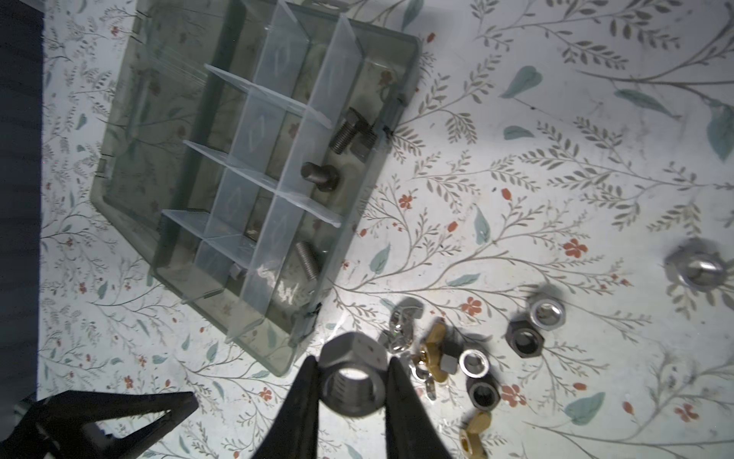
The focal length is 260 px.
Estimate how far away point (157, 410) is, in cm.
17.4
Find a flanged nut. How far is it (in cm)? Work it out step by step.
Position in the image: (523, 338)
Edge pixels: (513, 349), (535, 329)
Apparent size = √((535 − 513)² + (349 − 329)²) = 30 px
Real size ≈ 2.3 cm
Distance = focal length × real size ÷ apparent size = 260 × 2.3 ÷ 30 = 19.9 cm
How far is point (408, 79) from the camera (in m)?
0.200
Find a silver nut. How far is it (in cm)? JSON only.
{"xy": [546, 311], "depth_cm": 20.8}
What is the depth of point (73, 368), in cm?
42.7
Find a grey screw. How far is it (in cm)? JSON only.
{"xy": [322, 176], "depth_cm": 24.3}
